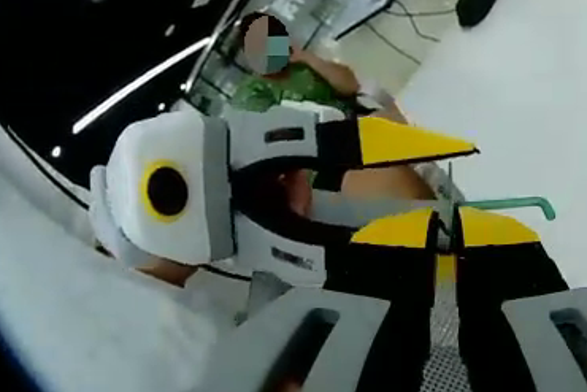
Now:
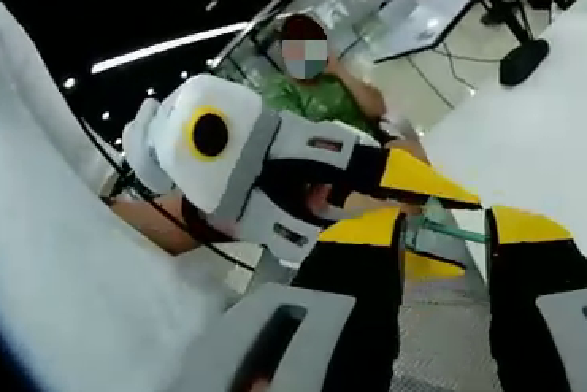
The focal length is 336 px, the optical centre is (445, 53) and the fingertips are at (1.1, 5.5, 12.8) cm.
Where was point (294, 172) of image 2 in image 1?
[265, 174]
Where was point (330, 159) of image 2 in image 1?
[297, 149]
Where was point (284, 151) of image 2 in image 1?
[246, 158]
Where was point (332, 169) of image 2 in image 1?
[304, 159]
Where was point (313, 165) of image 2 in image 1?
[282, 161]
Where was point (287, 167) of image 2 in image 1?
[256, 172]
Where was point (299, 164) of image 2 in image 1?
[266, 164]
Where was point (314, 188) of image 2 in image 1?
[292, 179]
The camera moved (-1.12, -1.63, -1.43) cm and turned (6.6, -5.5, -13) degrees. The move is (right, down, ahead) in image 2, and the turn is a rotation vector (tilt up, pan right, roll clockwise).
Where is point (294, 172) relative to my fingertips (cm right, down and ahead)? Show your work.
Match in image 1: (265, 174)
Lens distortion: too large to triangulate
Estimated depth ≈ 17.8 cm
Right of the camera ≈ -9.1 cm
Down from the camera ≈ 7.2 cm
From the fingertips = (right, down, depth) − fingertips = (-9.1, 7.2, 17.8) − (1.1, 5.5, 12.8) = (-10.2, 1.7, 5.0) cm
Would closing now pinch that exact spot? no
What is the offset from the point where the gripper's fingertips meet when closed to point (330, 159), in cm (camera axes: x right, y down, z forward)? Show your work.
Match in image 1: (297, 149)
Lens distortion: too large to triangulate
Estimated depth ≈ 16.5 cm
Right of the camera ≈ -6.1 cm
Down from the camera ≈ 5.7 cm
From the fingertips = (right, down, depth) − fingertips = (-6.1, 5.7, 16.5) − (1.1, 5.5, 12.8) = (-7.2, 0.2, 3.7) cm
Would closing now pinch that exact spot? no
